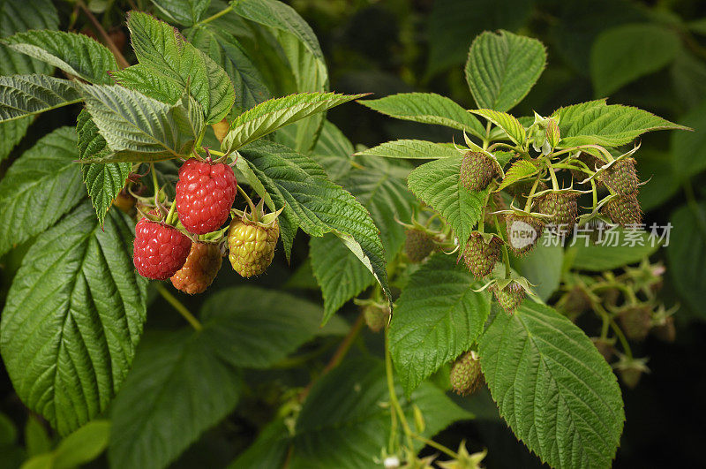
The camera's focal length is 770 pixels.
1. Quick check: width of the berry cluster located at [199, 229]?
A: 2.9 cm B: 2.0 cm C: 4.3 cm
C
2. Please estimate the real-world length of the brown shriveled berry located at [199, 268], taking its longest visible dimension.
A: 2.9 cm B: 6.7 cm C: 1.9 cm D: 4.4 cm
C
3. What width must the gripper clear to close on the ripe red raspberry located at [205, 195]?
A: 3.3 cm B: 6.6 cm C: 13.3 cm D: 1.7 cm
D
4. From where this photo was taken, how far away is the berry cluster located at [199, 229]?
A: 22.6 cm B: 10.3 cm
A
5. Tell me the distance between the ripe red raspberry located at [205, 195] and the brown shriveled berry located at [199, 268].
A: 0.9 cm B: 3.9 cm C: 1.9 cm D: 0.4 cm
B
